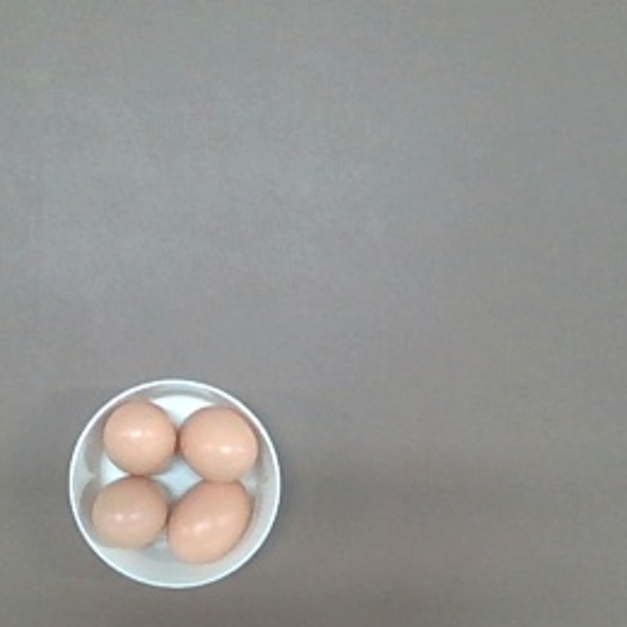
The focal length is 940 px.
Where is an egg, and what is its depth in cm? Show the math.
Position in the image: (208, 522)
Edge pixels: (209, 483), (209, 563)
Size in the image = 563 - 483 = 80 px
Real size ≈ 4.5 cm
Depth = focal length * real size / size in the image = 940 * 4.5 / 80 = 52.9 cm
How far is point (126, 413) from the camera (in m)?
0.517
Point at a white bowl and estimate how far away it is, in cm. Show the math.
Position in the image: (150, 565)
Edge pixels: (174, 379), (174, 587)
Size in the image = 587 - 379 = 208 px
Real size ≈ 12.0 cm
Depth = focal length * real size / size in the image = 940 * 12.0 / 208 = 54.2 cm
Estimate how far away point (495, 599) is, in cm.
58.1
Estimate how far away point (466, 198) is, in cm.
54.9
